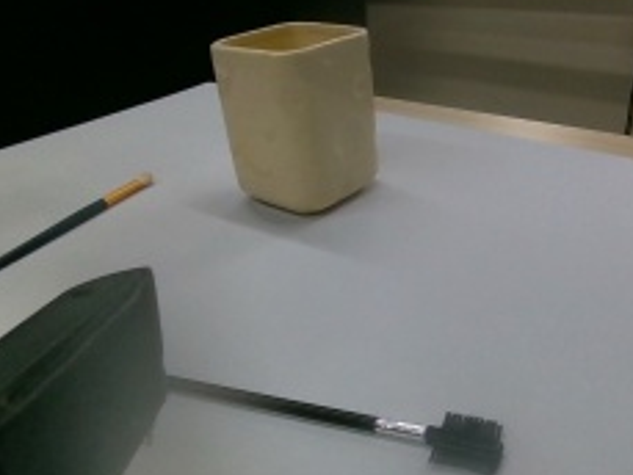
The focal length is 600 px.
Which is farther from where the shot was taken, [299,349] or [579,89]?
[579,89]

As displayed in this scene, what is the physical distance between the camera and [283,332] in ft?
0.986

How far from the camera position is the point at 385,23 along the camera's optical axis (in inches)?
68.17

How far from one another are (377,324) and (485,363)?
59 millimetres

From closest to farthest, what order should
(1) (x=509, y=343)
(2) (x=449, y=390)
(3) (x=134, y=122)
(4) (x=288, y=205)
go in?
(2) (x=449, y=390) < (1) (x=509, y=343) < (4) (x=288, y=205) < (3) (x=134, y=122)

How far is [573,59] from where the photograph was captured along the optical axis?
141.6cm

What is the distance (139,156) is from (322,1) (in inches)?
28.41

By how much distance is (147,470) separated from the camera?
0.777ft

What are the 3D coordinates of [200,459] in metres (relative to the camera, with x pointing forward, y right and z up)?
(0.237, -0.044, -0.086)

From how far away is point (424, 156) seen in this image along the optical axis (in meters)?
0.477

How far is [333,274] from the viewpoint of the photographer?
13.39 inches

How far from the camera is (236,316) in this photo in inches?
12.56

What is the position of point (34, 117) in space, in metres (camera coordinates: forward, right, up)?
(0.843, -0.366, 0.158)

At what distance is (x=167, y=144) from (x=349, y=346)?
35.4 cm

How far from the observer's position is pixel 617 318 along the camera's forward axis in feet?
0.887

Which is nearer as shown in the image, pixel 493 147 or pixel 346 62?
pixel 346 62

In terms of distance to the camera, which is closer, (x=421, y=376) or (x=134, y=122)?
(x=421, y=376)

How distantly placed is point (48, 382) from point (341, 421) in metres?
0.190

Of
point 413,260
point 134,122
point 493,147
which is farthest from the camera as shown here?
point 134,122

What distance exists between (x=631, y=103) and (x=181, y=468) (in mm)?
1451

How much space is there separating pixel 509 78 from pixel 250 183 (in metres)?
1.311

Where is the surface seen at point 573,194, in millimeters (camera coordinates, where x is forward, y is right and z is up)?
(388, 174, 29)

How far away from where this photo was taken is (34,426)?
0.210 feet
